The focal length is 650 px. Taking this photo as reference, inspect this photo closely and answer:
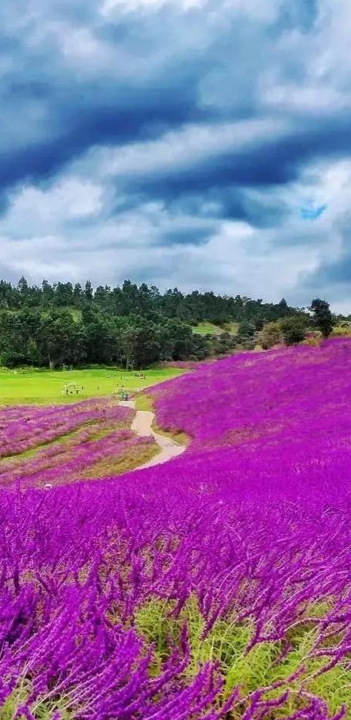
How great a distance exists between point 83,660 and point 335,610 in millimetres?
1625

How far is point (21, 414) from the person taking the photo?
1667 inches

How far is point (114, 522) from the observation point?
5.27 meters

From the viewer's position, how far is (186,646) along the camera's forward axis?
3018 mm

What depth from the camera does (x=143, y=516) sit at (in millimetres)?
5351

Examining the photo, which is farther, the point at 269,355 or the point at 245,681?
the point at 269,355

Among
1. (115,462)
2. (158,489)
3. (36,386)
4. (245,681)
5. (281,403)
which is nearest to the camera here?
(245,681)

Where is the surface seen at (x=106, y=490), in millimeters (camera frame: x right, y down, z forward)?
(-839, 1595, 7827)

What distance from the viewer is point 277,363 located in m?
47.0

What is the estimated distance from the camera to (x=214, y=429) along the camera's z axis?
30.0 m

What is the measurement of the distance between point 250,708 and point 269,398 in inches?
1256

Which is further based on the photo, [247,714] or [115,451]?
[115,451]

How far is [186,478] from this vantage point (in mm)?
11063

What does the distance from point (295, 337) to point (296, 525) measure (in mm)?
63907

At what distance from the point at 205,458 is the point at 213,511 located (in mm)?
12499

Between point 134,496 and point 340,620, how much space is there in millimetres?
3725

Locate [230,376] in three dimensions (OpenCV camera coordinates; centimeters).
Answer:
(383, 118, 4499)

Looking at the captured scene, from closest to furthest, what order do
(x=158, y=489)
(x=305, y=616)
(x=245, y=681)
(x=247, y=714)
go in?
(x=247, y=714) → (x=245, y=681) → (x=305, y=616) → (x=158, y=489)

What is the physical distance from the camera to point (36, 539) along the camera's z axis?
15.4 ft

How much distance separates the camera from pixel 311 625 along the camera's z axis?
3.90 meters

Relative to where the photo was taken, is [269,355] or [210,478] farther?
[269,355]

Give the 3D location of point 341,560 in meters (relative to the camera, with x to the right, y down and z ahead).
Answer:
(1.15, 1.40, 4.44)

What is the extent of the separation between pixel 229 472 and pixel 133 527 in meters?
6.53
